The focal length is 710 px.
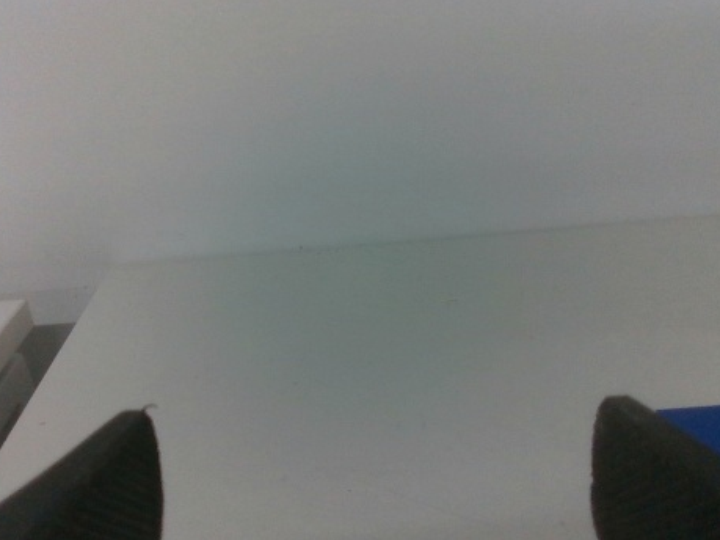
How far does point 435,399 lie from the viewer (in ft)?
1.393

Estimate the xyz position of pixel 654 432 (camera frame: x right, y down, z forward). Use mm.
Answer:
(41, 23, 99)

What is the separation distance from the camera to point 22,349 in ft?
1.881

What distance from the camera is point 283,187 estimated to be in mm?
615

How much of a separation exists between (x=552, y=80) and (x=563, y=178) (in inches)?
3.36

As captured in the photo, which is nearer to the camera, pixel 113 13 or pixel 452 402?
pixel 452 402

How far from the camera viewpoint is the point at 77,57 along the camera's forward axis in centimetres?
56.4

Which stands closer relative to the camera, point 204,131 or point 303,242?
point 204,131

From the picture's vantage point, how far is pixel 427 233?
638 millimetres

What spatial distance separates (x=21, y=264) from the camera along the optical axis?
2.100 ft

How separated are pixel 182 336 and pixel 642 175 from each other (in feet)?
1.350

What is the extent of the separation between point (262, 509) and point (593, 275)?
1.065 ft

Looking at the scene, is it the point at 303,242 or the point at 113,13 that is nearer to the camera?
the point at 113,13

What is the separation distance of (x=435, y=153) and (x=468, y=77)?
6.7cm

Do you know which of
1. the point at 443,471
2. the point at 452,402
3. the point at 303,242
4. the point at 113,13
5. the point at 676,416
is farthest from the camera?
the point at 303,242

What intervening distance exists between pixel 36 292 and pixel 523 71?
0.471m

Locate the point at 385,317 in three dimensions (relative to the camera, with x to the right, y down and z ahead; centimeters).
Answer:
(1.8, 3.5, 51.8)

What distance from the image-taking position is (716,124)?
0.605 meters

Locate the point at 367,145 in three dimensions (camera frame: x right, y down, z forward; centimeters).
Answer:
(0.7, -10.6, 60.2)

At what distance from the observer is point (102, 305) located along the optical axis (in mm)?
572

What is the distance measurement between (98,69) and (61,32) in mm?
37

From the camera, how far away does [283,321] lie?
0.524m

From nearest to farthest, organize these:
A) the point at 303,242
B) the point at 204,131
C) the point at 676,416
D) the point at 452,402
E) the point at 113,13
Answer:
the point at 676,416 → the point at 452,402 → the point at 113,13 → the point at 204,131 → the point at 303,242
